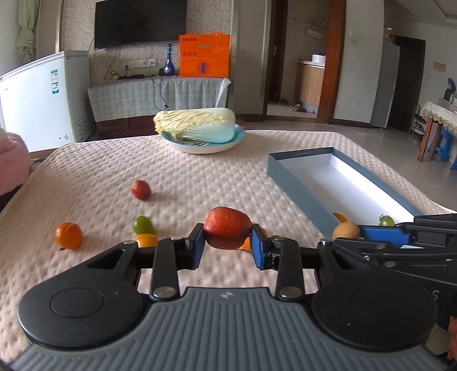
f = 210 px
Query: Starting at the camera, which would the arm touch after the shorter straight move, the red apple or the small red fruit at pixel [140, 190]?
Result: the red apple
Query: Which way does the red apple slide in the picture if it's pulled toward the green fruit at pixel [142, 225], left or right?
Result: left
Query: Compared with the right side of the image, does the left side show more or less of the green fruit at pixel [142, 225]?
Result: more
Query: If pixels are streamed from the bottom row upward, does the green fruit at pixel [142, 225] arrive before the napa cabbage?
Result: yes
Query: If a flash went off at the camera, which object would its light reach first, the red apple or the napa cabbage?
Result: the red apple
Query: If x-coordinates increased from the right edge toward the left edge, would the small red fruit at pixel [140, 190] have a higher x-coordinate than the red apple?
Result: yes
